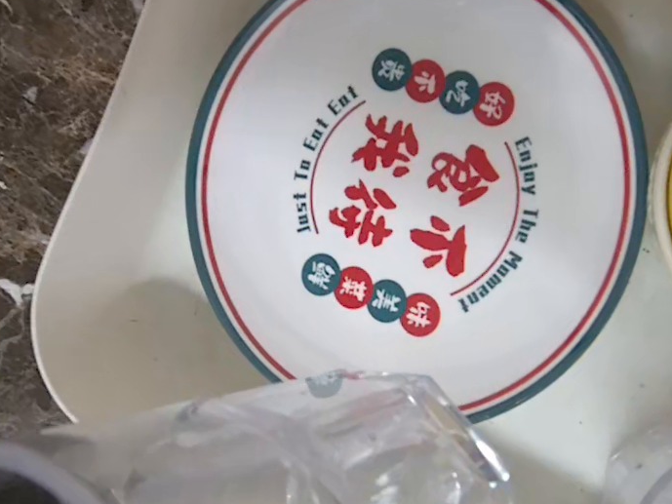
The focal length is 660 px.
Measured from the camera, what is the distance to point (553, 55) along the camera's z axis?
0.28m

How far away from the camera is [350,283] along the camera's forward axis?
30.3 centimetres

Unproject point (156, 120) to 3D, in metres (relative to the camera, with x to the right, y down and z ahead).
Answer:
(-0.080, -0.055, 0.299)

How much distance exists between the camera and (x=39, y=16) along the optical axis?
0.37 m

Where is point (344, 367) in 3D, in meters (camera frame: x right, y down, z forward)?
(0.004, 0.049, 0.297)

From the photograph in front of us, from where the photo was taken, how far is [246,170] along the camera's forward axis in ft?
1.01

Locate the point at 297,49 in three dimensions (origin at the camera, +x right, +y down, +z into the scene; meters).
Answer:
(-0.017, -0.087, 0.306)

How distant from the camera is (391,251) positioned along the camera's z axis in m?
0.30

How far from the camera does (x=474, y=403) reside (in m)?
0.27

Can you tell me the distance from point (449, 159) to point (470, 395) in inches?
3.88

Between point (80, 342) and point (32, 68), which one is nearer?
point (80, 342)

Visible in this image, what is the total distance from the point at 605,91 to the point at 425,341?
0.409 feet

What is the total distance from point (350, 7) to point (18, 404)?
262 mm

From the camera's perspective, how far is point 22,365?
0.36 meters

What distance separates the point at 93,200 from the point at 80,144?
9.2cm

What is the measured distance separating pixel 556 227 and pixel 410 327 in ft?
0.25

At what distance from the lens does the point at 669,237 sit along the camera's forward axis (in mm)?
236

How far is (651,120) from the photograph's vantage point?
0.30 meters

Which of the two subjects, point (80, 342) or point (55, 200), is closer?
point (80, 342)

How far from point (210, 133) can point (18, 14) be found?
0.516 ft
